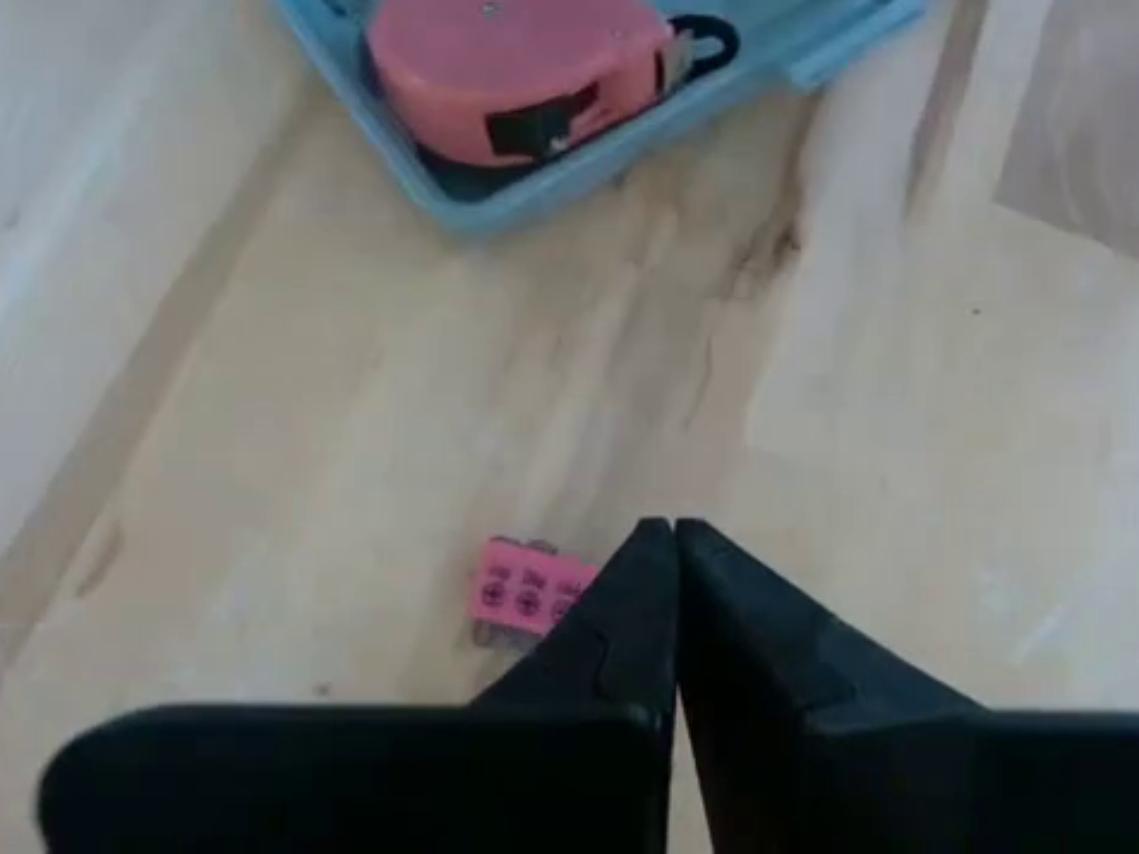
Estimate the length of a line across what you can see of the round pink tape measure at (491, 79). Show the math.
Physical span ≈ 8.1 cm
Endpoints: (377, 79), (696, 79)
Span in the image = 696 - 377 = 319 px
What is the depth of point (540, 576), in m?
0.172
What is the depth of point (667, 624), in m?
0.073
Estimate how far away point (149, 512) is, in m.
0.177
